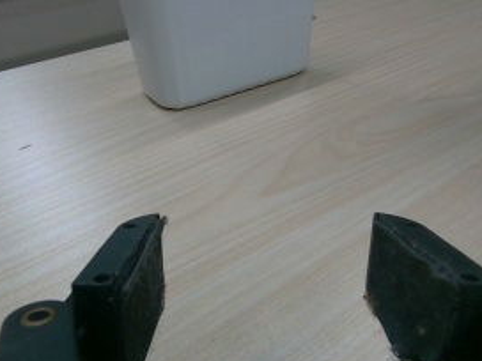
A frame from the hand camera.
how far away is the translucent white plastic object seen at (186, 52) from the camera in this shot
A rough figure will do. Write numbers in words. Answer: Two hundred sixty-eight millimetres
